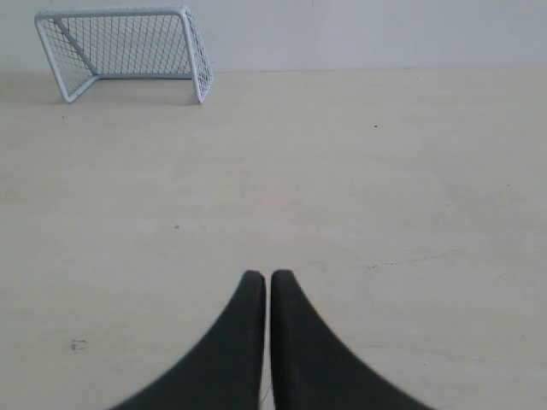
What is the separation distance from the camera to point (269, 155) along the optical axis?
482 mm

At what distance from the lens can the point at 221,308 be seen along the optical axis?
1.044 ft

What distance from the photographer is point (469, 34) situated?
0.604m

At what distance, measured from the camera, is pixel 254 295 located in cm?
9.9

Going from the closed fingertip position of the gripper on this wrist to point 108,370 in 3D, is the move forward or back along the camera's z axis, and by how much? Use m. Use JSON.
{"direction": "forward", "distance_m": 0.165}

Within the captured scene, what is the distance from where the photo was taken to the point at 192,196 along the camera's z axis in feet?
1.409

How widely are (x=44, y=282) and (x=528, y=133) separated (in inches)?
20.41

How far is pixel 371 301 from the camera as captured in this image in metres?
0.315

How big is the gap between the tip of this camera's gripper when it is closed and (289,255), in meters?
0.238

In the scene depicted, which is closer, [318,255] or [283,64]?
[318,255]

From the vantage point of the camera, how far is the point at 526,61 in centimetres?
61.9

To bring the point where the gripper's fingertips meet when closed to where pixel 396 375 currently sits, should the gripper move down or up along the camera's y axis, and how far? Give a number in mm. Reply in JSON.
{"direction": "down", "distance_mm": 87}

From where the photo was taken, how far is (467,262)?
0.340 m

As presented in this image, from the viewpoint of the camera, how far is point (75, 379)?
28.1cm

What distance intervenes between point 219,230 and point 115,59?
16.16 inches

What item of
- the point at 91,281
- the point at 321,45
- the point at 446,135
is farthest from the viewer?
the point at 321,45

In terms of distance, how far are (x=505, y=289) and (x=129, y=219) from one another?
32.7 cm

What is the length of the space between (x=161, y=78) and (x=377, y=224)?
1.488 feet

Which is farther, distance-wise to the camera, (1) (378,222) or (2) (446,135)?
(2) (446,135)

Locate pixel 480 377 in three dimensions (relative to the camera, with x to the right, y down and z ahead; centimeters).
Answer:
(13.0, 11.8, 26.6)

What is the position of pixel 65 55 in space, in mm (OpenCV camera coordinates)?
(-300, -191, 616)

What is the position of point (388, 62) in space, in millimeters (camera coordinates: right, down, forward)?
(176, -190, 643)

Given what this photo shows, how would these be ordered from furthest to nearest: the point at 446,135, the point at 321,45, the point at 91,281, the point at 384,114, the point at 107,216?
the point at 321,45, the point at 384,114, the point at 446,135, the point at 107,216, the point at 91,281

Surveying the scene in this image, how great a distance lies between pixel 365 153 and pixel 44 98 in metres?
0.490

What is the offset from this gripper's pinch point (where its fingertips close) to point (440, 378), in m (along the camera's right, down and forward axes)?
(0.106, 0.088, 0.146)

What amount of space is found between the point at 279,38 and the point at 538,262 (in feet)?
1.508

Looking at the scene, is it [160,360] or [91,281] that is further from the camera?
[91,281]
